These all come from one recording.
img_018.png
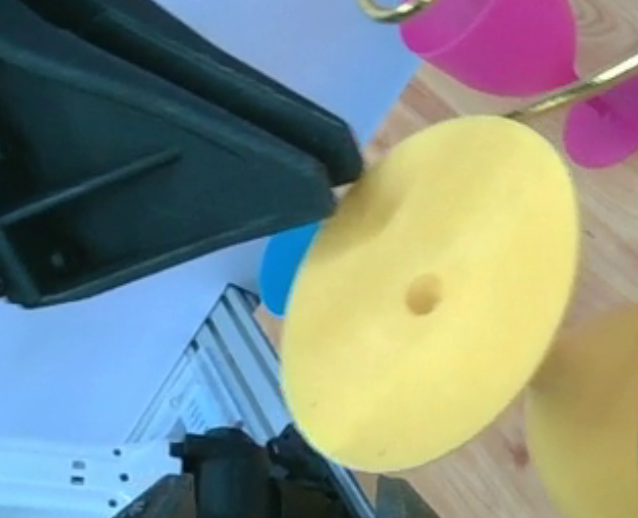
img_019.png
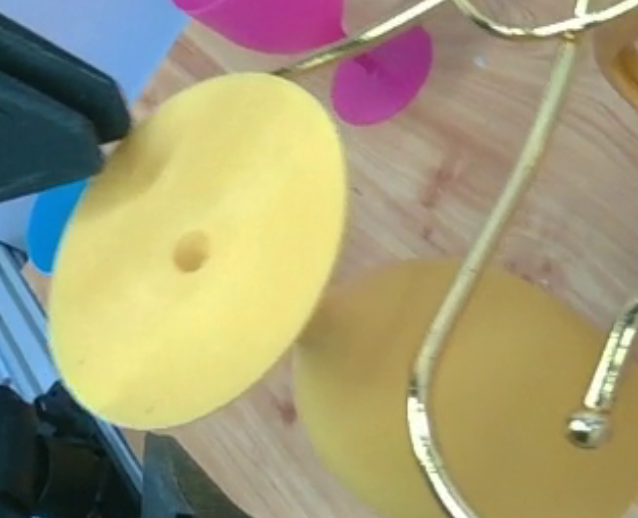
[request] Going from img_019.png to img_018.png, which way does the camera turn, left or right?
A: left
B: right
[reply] A: left
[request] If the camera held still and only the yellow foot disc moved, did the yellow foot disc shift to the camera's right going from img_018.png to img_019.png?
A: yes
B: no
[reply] B: no
